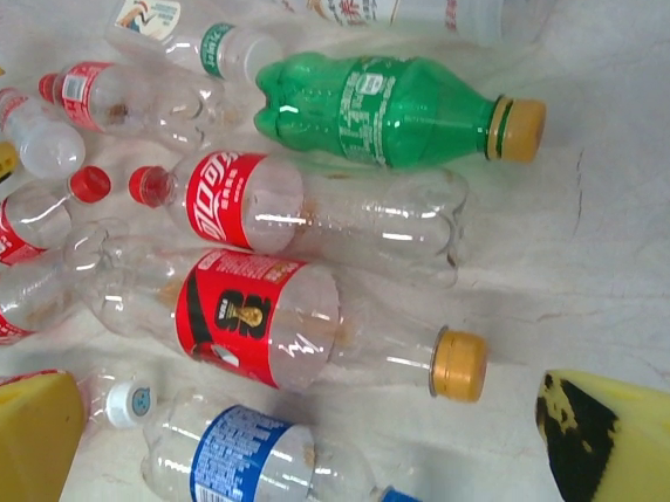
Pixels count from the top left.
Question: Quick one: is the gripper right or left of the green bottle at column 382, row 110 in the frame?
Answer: Left.

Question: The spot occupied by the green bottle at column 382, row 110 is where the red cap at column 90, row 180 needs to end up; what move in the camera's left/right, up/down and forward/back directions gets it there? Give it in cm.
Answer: Right by 21.8 centimetres, up by 2.1 centimetres, back by 15.7 centimetres.

